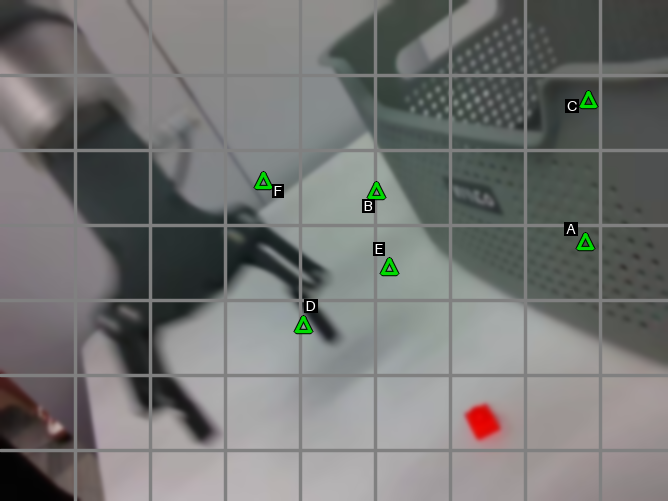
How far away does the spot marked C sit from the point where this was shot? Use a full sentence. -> In this image, the depth of the spot marked C is roughly 26.0 cm.
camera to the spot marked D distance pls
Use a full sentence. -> Along the camera's viewing axis, the spot marked D is 59.0 cm out.
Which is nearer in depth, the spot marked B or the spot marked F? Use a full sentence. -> Checking the spot marked B against the spot marked F, the one with less depth is the spot marked B.
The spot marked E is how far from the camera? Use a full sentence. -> In this image, the depth of the spot marked E is roughly 58.9 cm.
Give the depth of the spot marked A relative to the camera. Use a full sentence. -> The camera is separated from the spot marked A by 33.5 cm.
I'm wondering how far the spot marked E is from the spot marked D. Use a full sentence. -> Between the spot marked D and the spot marked E, the distance is 9.7 cm.
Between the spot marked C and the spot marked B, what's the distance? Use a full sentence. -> The spot marked B lies at a distance from the spot marked C of about 47.5 cm.
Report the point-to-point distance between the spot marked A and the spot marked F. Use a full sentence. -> A straight line from the spot marked A to the spot marked F would be 58.9 cm long.
